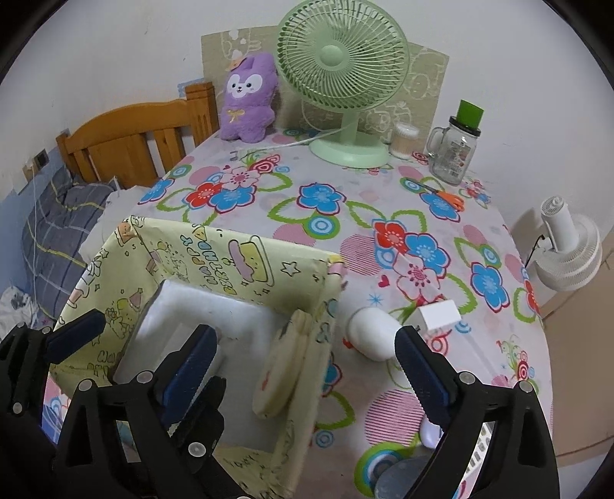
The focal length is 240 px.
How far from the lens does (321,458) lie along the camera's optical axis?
0.477 feet

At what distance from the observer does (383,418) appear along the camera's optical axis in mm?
168

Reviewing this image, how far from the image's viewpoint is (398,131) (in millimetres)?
427

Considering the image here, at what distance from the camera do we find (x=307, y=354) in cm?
12.4

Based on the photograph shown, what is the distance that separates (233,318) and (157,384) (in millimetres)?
154

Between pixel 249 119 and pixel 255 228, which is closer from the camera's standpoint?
pixel 255 228

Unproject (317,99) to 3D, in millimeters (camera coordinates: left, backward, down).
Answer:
(-20, -321, -269)

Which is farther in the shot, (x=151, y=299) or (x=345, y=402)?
(x=151, y=299)

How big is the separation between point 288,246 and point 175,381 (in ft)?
0.358

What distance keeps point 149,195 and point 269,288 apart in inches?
13.19

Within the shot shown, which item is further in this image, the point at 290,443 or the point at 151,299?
the point at 151,299

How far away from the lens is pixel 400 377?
19.2 cm

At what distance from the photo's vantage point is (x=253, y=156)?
1.412ft

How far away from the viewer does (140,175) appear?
2.242 feet

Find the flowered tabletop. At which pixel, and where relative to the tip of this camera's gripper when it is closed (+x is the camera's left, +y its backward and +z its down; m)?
(319,215), offset (-0.018, -0.194, -0.102)

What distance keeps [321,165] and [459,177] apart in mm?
297

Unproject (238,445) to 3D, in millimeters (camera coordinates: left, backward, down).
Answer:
(56, -147, 151)

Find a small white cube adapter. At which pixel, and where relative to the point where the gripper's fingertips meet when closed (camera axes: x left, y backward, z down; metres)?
[439, 317], offset (-0.123, -0.060, 0.014)

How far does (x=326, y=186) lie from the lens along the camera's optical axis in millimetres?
369

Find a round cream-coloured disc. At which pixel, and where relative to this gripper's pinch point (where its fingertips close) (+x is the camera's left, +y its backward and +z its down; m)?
[284,372], offset (0.014, -0.002, 0.029)
